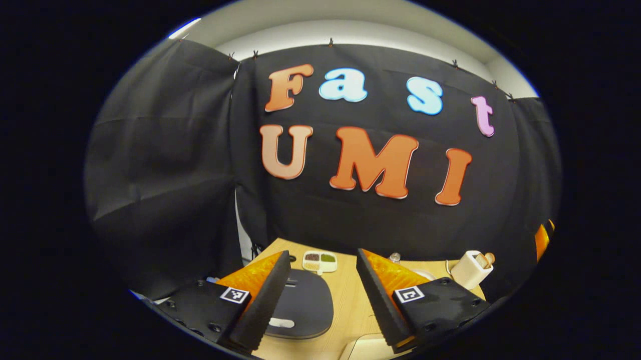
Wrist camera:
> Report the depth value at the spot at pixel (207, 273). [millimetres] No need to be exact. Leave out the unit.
687
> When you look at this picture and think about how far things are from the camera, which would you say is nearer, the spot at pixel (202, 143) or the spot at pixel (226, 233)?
spot at pixel (202, 143)
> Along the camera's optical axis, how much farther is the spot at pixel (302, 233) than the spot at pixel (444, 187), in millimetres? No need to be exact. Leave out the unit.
285
